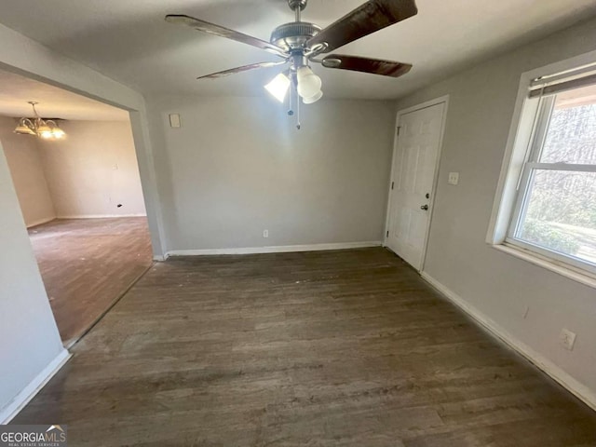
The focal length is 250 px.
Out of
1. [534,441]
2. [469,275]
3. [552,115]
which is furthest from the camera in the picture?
[469,275]

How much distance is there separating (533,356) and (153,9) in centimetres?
329

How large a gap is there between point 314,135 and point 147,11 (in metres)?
2.45

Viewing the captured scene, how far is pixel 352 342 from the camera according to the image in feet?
6.68

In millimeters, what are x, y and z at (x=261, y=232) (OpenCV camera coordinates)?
(-561, 135, 3820)

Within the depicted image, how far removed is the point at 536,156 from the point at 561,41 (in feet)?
2.41

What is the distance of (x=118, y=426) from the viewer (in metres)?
1.41

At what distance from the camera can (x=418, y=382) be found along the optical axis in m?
1.68

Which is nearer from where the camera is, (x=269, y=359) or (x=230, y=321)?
(x=269, y=359)

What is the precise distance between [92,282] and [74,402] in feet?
5.99

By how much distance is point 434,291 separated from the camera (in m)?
2.76

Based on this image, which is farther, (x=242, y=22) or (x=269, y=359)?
(x=269, y=359)

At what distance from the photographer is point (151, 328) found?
7.28 ft

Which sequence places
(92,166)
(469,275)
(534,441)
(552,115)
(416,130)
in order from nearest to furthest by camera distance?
1. (534,441)
2. (552,115)
3. (469,275)
4. (416,130)
5. (92,166)

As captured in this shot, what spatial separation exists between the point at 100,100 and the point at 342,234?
334cm

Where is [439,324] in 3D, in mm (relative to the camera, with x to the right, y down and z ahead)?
(1258, 901, 2234)

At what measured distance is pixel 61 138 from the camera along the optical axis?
18.0 ft

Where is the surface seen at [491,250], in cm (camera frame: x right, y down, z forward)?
(168, 24, 217)

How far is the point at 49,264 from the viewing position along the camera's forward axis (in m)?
3.44

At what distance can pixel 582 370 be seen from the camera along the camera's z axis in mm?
1567

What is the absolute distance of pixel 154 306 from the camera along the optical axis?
2527 mm

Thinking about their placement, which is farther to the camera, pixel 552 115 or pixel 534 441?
pixel 552 115

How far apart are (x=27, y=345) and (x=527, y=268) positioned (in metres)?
3.48
